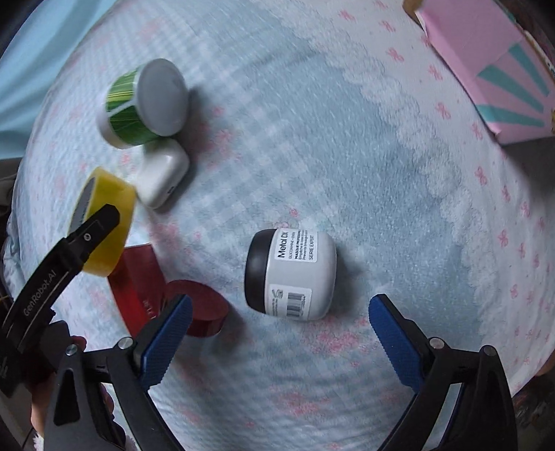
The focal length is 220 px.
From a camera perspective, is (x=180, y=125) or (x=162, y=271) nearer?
(x=180, y=125)

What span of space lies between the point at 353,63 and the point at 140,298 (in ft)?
0.844

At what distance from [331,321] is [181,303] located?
109 mm

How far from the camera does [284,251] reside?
0.112 m

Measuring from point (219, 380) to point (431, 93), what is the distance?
0.326 m

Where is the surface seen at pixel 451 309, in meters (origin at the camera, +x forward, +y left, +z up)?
(0.128, -0.144, -0.068)

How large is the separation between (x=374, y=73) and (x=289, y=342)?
8.84 inches

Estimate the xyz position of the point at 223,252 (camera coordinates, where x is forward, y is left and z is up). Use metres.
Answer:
(0.163, 0.042, -0.021)

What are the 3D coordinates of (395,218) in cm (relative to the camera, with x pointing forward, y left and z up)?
(13.6, -8.2, 0.5)

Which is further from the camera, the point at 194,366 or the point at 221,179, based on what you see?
the point at 194,366

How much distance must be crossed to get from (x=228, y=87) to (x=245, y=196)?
0.312ft

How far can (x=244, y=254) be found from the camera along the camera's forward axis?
16.0 centimetres

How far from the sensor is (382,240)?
0.139m

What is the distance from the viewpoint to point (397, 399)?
0.455 ft

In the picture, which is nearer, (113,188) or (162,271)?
(113,188)

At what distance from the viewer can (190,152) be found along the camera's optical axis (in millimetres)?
163

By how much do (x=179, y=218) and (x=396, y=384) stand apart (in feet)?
0.807

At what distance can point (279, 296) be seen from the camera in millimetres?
108

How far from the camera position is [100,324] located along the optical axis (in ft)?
0.709

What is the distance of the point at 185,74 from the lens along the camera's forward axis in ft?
0.514

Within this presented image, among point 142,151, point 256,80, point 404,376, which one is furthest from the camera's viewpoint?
point 142,151

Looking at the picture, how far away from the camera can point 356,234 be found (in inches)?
5.63

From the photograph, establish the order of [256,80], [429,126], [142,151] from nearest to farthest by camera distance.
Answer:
[429,126] < [256,80] < [142,151]
